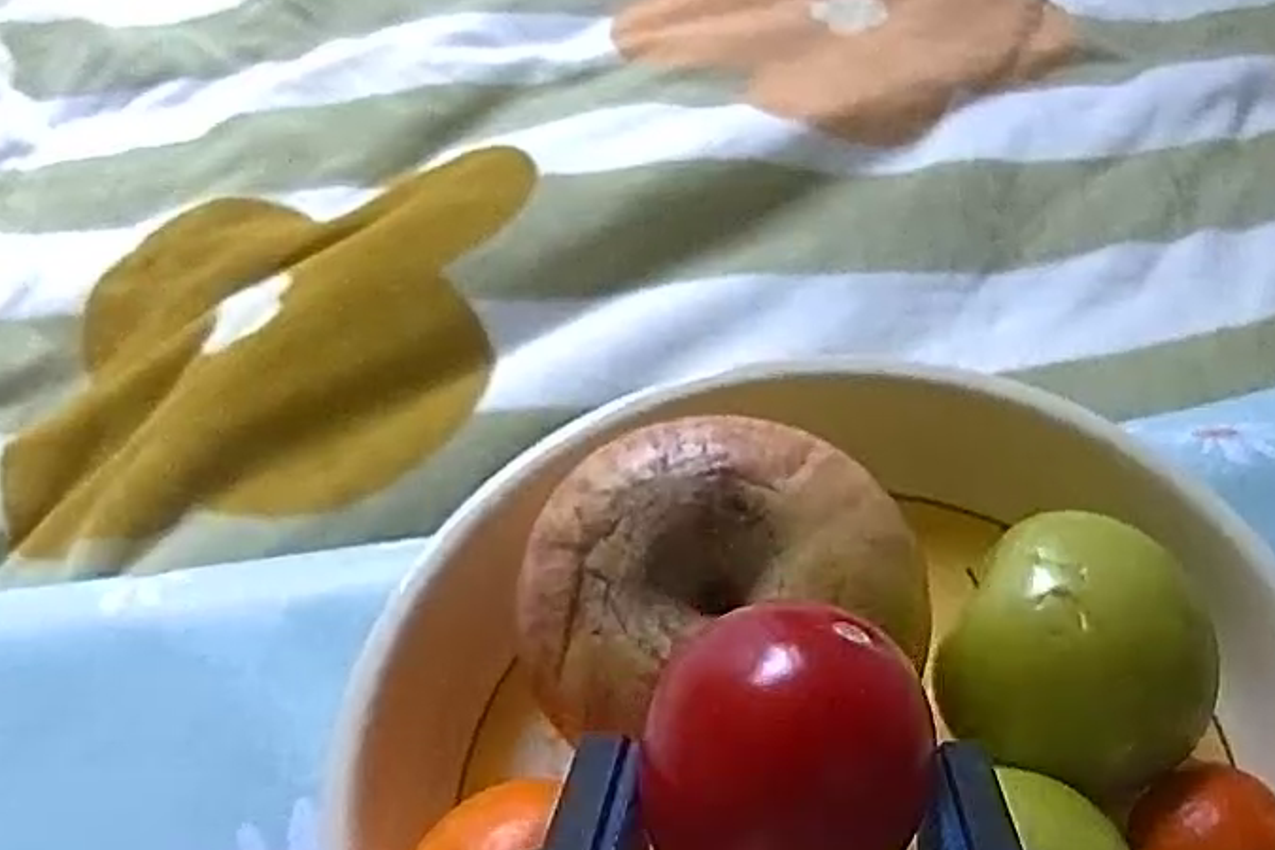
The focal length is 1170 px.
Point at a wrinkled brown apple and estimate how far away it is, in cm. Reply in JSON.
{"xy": [673, 524], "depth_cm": 18.9}
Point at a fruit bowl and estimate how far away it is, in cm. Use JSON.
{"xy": [441, 720], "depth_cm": 21.6}
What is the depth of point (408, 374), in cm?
50.3
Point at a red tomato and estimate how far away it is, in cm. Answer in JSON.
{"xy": [788, 737], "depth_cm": 10.3}
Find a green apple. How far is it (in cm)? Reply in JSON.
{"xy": [1081, 660], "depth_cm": 19.6}
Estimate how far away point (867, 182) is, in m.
0.607
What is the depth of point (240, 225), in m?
0.565
